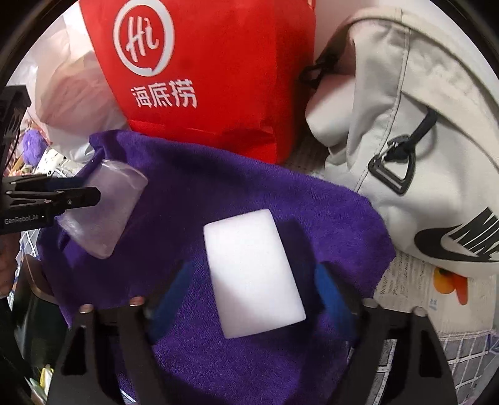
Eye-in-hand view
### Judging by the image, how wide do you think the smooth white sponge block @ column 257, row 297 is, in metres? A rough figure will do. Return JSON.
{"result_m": 0.05}

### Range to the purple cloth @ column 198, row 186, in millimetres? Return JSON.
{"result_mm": 184}

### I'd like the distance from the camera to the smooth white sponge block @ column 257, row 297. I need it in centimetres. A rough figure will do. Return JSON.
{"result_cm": 10}

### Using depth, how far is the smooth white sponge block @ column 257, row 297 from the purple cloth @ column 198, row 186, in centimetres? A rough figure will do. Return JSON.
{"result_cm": 12}

